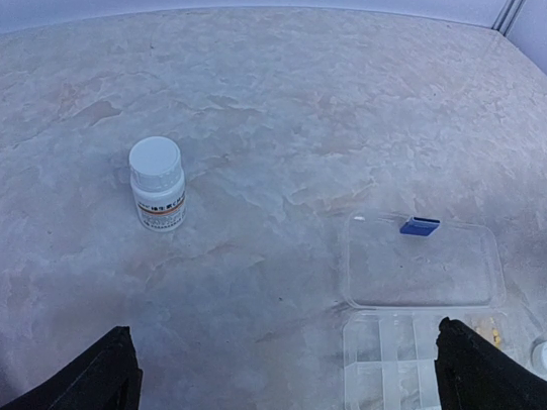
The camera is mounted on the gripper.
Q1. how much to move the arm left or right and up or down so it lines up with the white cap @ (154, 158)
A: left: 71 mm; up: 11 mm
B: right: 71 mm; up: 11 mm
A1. A

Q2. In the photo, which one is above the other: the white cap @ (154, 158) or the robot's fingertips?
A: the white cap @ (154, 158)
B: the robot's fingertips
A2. A

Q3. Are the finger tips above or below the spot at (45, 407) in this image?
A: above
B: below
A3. A

